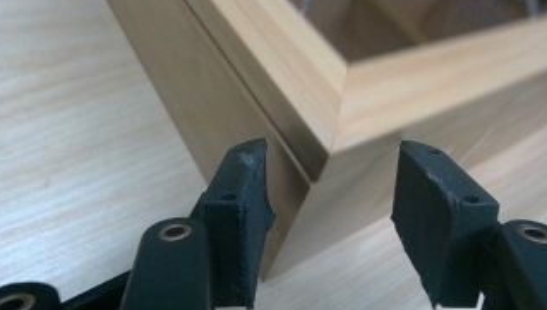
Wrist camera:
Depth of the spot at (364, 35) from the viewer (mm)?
169 millimeters
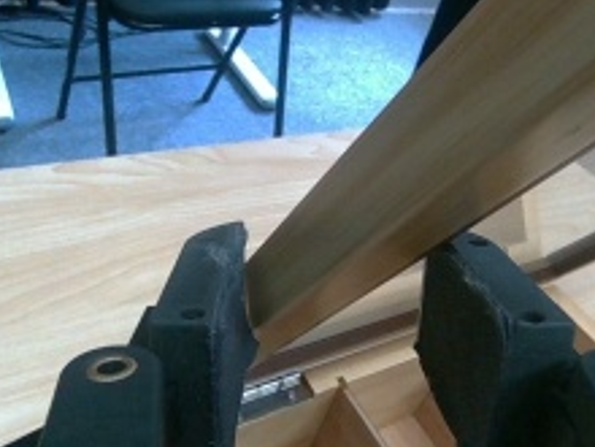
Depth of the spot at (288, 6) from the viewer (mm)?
1304 millimeters
